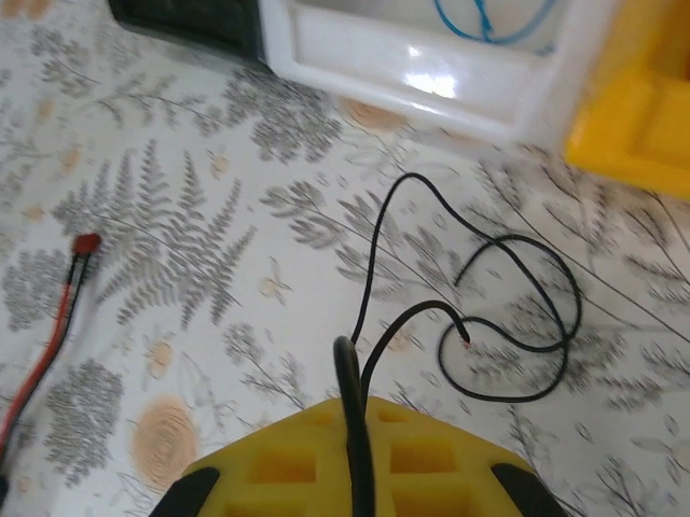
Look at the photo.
How far does the camera sit from pixel (42, 125)? I need it in inches. Round it.
11 in.
Tell me how far into the scene pixel (441, 116) sits, measured from the camera. I need it in inches. Round it.
Maybe 5 in.
which one is more distant pixel (372, 401) or pixel (100, 53)
Pixel (100, 53), I'd say.
Between pixel (76, 338) and pixel (617, 375), which is further from where the shot was taken?
Pixel (76, 338) is more distant.
How far is pixel (148, 253) from where the picture was taken? I need it in inches. Round it.
I'd say 9 in.
